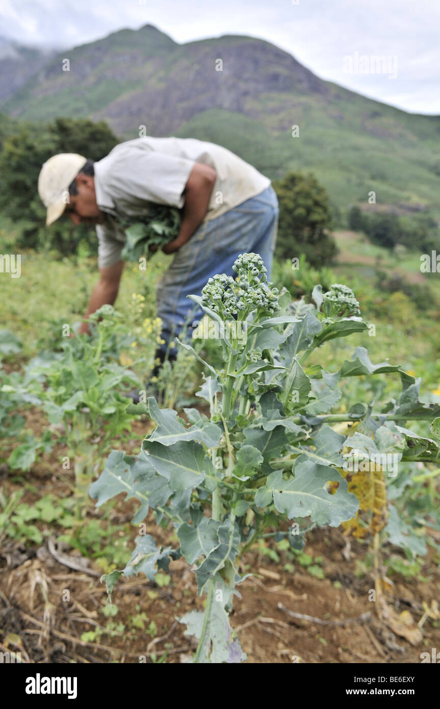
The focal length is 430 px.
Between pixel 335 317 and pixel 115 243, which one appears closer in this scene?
pixel 335 317

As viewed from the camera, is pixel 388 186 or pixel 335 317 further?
pixel 388 186

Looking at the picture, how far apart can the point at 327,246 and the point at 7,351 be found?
10.9m

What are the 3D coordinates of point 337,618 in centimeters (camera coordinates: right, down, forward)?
(47, 105, 171)

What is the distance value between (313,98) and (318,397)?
29.9m

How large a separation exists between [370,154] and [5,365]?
20107mm

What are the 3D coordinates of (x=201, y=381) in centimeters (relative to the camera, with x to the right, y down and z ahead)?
(-14, 20, 321)

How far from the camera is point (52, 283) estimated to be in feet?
18.0

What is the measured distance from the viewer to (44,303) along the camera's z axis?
15.1ft

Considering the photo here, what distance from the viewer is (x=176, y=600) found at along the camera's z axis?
5.50ft

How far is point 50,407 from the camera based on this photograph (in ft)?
4.82

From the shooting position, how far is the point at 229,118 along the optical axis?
20609 mm

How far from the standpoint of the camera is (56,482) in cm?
219

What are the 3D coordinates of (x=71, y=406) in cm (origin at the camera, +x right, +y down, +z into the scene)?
(-50, 17, 143)

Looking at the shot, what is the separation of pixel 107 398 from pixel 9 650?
872mm

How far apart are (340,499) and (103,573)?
4.35 ft

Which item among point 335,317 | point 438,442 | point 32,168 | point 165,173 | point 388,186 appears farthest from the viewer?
point 388,186

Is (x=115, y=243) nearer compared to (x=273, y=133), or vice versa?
(x=115, y=243)

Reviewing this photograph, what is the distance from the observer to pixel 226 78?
28.3m

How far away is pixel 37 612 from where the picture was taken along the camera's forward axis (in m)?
1.55

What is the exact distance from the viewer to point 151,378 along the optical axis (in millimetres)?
3078

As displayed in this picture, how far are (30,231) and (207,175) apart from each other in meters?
10.1

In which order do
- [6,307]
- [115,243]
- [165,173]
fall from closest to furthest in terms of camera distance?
[165,173], [115,243], [6,307]
